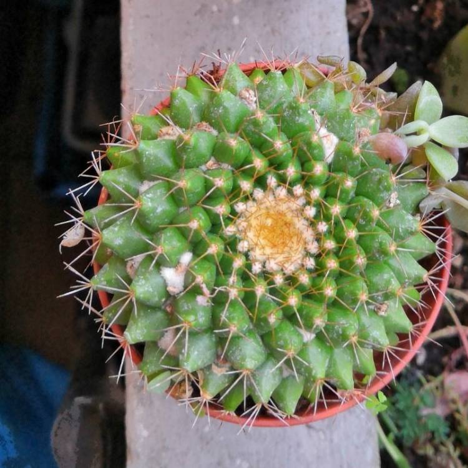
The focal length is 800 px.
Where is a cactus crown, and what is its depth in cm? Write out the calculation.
Pixel: (258, 238)
Edge pixels: (190, 404), (336, 63)
Size in pixels = sqrt((336 - 190)^2 + (404 - 63)^2) = 371 px
Physical size ≈ 10.7 cm
Distance = focal length * physical size / size in pixels = 800 * 10.7 / 371 = 23.1 cm
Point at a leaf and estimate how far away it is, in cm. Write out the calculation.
Pixel: (404, 106)
Edge pixels: (390, 128), (420, 81)
Size in pixels = sqrt((420 - 390)^2 + (128 - 81)^2) = 56 px
Physical size ≈ 1.9 cm
Distance = focal length * physical size / size in pixels = 800 * 1.9 / 56 = 27.1 cm
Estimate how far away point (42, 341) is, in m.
0.345
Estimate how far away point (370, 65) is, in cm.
36.6
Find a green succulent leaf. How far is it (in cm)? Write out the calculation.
Pixel: (428, 104)
Edge pixels: (428, 123), (429, 82)
Size in pixels = sqrt((429 - 428)^2 + (123 - 82)^2) = 41 px
Physical size ≈ 1.4 cm
Distance = focal length * physical size / size in pixels = 800 * 1.4 / 41 = 27.3 cm
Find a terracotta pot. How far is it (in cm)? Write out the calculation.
Pixel: (387, 363)
Edge pixels: (103, 306), (427, 333)
Size in pixels = sqrt((427 - 103)^2 + (333 - 306)^2) = 325 px
Physical size ≈ 11.1 cm
Distance = focal length * physical size / size in pixels = 800 * 11.1 / 325 = 27.3 cm
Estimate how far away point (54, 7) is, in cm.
36.5
